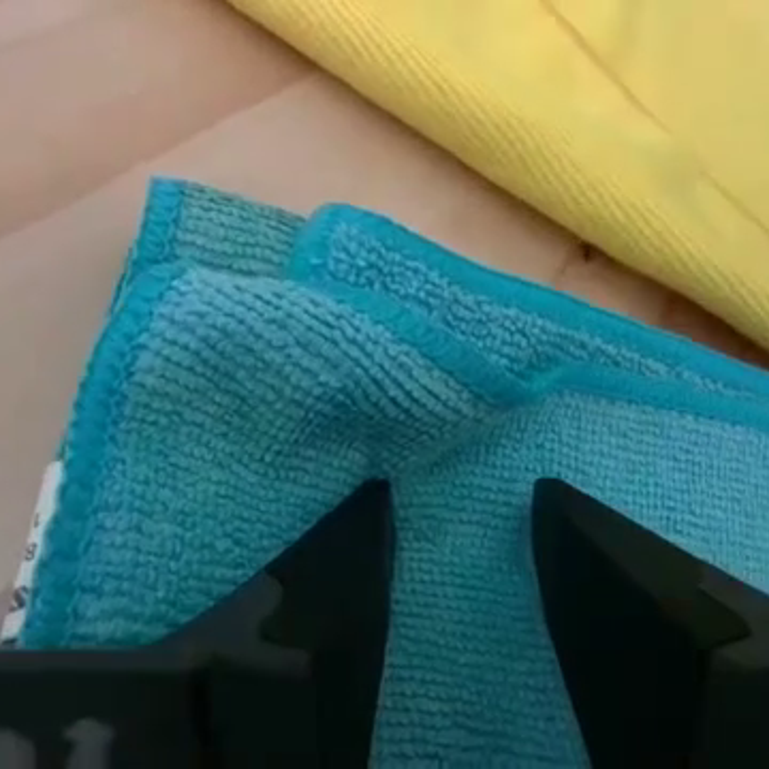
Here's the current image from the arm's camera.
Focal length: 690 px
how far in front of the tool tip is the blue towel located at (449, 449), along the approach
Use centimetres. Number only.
0.5
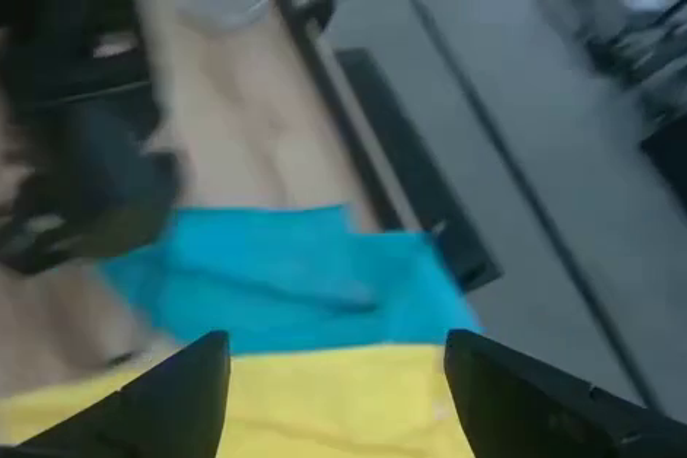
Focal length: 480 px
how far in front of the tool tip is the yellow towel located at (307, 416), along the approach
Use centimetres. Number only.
25.7
